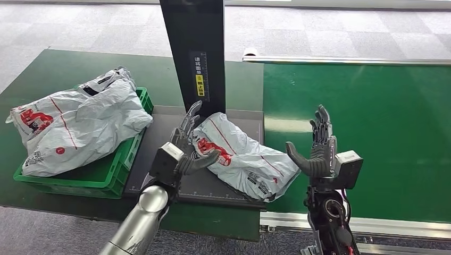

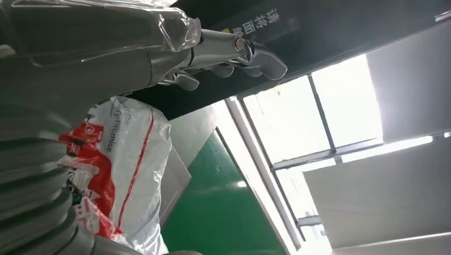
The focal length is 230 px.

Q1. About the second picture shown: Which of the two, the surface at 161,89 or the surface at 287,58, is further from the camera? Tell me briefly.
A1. the surface at 161,89

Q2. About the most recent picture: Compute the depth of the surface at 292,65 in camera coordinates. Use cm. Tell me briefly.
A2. It's roughly 26.8 centimetres from the lens.

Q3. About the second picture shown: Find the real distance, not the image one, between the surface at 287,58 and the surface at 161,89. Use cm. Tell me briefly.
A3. Just about 17.6 centimetres.

